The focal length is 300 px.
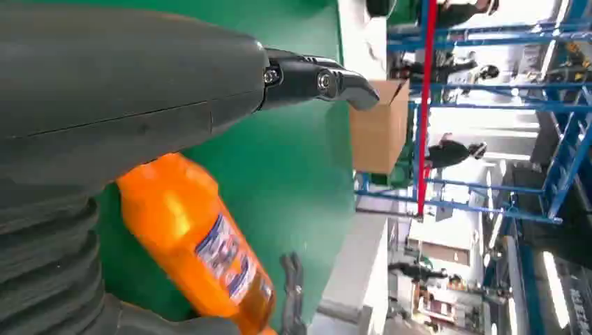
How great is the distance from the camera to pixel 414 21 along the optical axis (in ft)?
6.989

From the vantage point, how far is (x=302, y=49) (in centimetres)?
53.4

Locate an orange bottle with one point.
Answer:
[203, 244]
